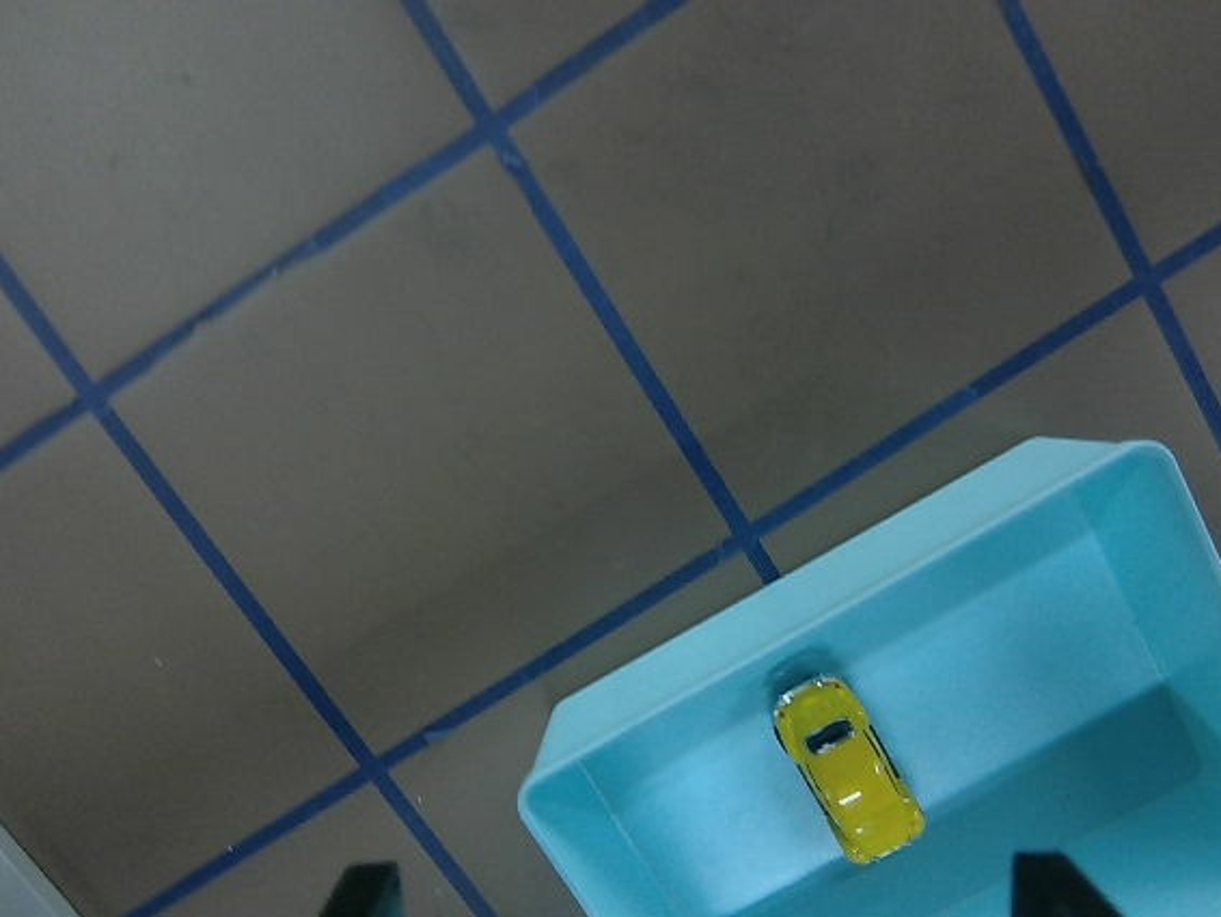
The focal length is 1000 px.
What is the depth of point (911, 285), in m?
0.502
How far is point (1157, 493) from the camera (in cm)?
44.2
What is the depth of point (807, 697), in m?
0.527
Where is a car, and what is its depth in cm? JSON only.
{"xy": [825, 732], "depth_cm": 52.0}
